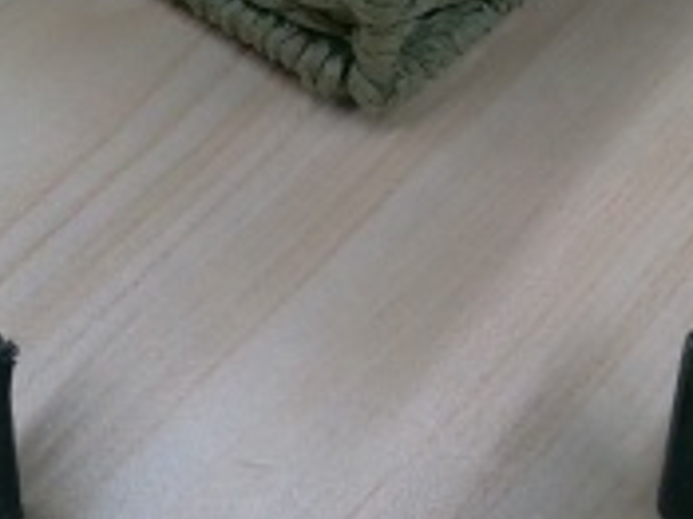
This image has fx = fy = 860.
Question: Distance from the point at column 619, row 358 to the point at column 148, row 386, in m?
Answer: 0.064

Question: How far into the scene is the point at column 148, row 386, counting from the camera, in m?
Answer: 0.113

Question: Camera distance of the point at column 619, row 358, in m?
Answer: 0.121

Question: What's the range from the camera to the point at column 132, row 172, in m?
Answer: 0.132

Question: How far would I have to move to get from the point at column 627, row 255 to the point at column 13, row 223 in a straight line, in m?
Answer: 0.090

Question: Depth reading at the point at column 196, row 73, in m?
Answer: 0.144

